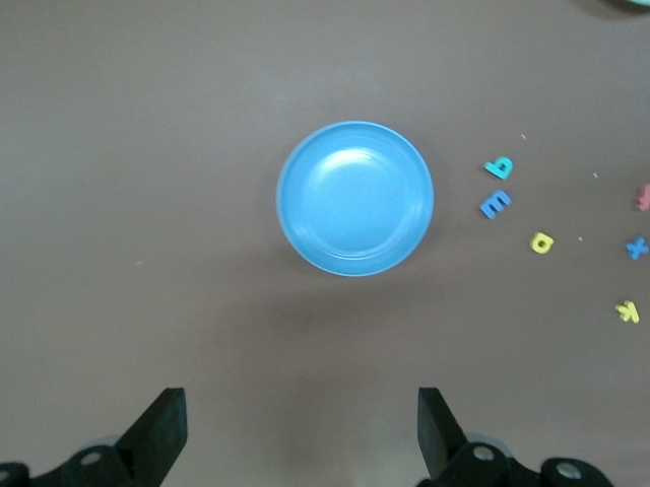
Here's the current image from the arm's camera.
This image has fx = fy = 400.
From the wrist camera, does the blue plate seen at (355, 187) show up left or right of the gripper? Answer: From the hand's current position, the blue plate seen at (355, 187) is to the right.
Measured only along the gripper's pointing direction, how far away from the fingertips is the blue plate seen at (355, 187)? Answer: Looking down the gripper's axis, the fingertips are behind the blue plate seen at (355, 187) by 35.9cm.
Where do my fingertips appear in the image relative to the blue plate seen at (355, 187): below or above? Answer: In the image, the fingertips are below the blue plate seen at (355, 187).
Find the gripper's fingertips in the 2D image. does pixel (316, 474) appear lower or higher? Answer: Pixel (316, 474) is lower in the 2D image.
